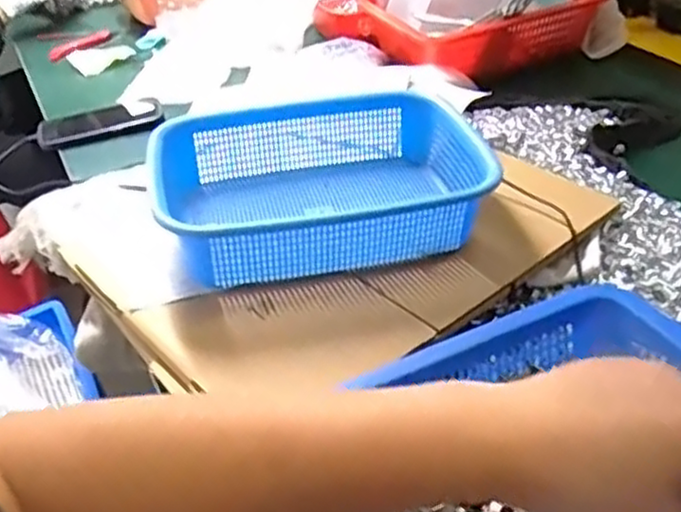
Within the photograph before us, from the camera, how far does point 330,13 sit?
1.100 meters

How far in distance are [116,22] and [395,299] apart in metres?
0.959

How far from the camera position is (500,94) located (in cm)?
104.9

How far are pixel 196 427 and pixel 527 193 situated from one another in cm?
46.8

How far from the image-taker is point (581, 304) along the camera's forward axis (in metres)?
0.500

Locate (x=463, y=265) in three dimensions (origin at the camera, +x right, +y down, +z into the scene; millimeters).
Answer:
(103, 8, 602)

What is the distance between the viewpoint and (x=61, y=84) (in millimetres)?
1128

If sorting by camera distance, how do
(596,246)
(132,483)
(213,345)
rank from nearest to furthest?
(132,483), (213,345), (596,246)

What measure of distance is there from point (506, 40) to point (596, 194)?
1.274 feet

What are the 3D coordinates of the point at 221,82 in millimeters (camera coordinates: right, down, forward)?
(-178, -260, 1064)

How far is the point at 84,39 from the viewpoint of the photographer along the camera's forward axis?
47.56 inches

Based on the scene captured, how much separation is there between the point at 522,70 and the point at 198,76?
47.5 cm

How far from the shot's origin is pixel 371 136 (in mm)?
723

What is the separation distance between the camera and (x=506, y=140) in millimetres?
818

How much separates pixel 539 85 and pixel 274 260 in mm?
646

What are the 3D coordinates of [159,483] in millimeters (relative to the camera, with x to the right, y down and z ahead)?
(-72, 90, 282)

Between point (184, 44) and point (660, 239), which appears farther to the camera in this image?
point (184, 44)

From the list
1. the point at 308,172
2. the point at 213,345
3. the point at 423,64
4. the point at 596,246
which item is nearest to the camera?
the point at 213,345

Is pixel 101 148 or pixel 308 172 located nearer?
pixel 308 172

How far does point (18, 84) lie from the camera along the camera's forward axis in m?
1.447

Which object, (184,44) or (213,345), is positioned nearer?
(213,345)

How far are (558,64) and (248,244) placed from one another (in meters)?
0.679

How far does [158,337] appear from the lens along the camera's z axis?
55.5 centimetres
